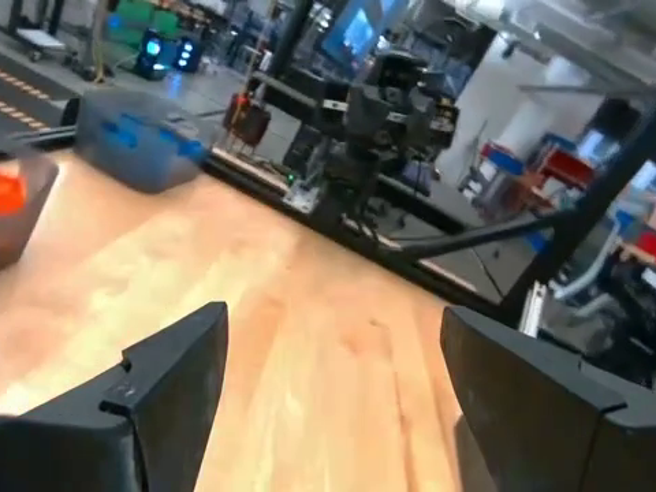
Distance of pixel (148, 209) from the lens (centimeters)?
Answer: Approx. 54.3 centimeters
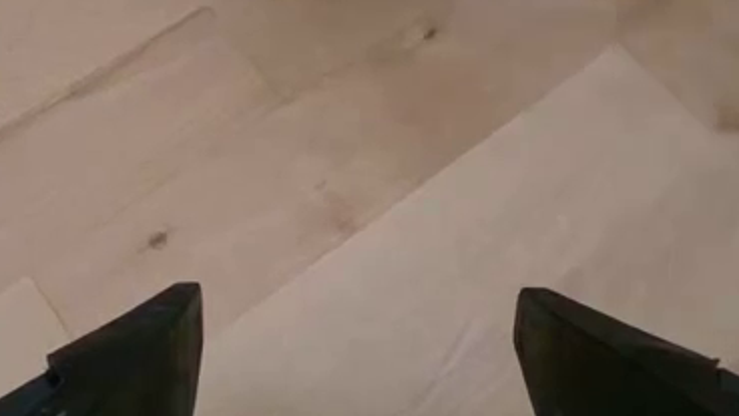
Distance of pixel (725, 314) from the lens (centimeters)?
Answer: Approx. 20.0 centimeters
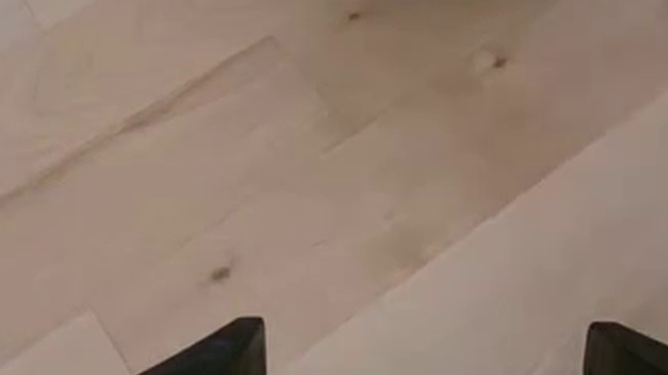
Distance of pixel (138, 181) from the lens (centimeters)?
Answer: Approx. 21.1 centimeters
